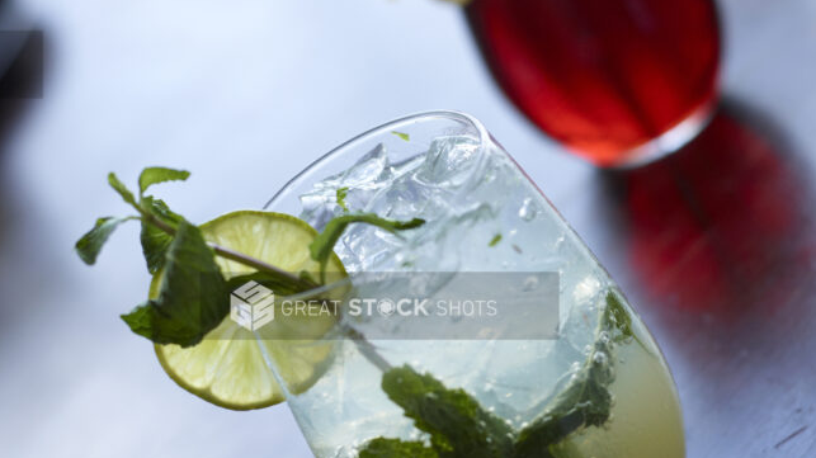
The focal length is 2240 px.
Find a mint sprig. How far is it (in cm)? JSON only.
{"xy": [197, 261], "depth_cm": 45.4}
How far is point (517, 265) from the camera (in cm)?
47.4
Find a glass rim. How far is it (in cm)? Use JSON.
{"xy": [386, 131], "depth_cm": 49.9}
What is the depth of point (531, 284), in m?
0.475
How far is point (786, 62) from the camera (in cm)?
65.6
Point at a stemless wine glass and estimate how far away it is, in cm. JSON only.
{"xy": [476, 379], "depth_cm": 47.1}
